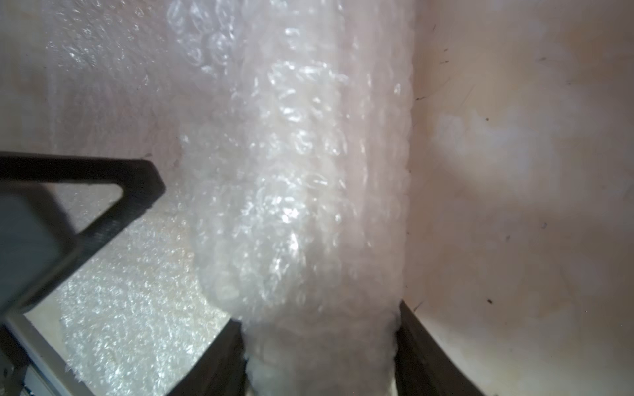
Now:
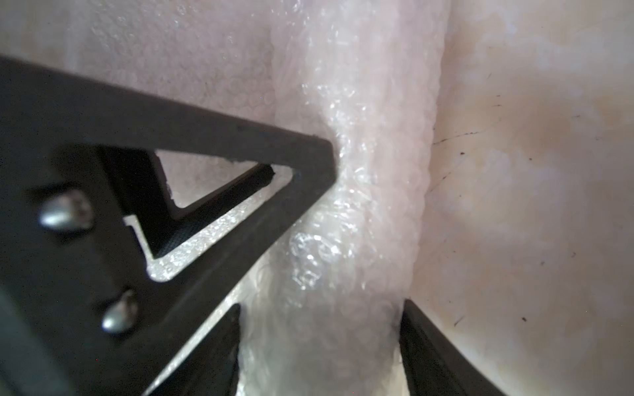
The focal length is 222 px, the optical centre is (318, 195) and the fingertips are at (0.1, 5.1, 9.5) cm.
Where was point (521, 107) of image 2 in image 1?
[472, 59]
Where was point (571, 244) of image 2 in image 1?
[541, 213]
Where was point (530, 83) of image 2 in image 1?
[482, 29]
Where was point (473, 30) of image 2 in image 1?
out of view
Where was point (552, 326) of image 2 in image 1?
[522, 307]
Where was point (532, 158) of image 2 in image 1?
[489, 118]
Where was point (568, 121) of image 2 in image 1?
[531, 67]
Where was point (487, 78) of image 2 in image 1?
[432, 30]
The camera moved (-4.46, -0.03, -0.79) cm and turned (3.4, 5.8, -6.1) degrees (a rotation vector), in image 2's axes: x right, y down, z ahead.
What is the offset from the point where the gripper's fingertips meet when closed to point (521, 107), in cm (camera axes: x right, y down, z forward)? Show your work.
Same point in image 1: (472, 59)
Lens distortion: small
Without the rotation = (472, 59) rotated by (-3.4, -5.8, 6.1) degrees = (448, 98)
Shift in x = 448 - 521 = -73 px
Pixels from centre = 448 - 318 = 130 px
Depth = (focal length · move right - pixels from centre · move ahead) / shift = (222 · (-4.46) - 130 · (-0.79)) / (-73) = (-990.12 - (-102.7)) / (-73) = -887.42 / (-73) = 12.2 cm
Right of the camera ≈ 11.2 cm
Down from the camera ≈ -4.5 cm
From the fingertips = (right, down, depth) - fingertips = (11.2, -4.5, 12.2) - (0.1, 5.1, 9.5) = (11.1, -9.6, 2.7) cm
Is that point where the fingertips would close? no
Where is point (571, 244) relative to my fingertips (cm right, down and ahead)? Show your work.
Same point in image 1: (541, 213)
Lens distortion: small
Without the rotation = (541, 213) rotated by (-3.4, -5.8, 6.1) degrees = (498, 245)
Shift in x = 498 - 571 = -73 px
Pixels from centre = 498 - 318 = 180 px
Depth = (focal length · move right - pixels from centre · move ahead) / shift = (222 · (-4.46) - 180 · (-0.79)) / (-73) = (-990.12 - (-142.2)) / (-73) = -847.92 / (-73) = 11.6 cm
Right of the camera ≈ 13.3 cm
Down from the camera ≈ 2.4 cm
From the fingertips = (right, down, depth) - fingertips = (13.3, 2.4, 11.6) - (0.1, 5.1, 9.5) = (13.2, -2.7, 2.1) cm
Is that point where the fingertips would close? no
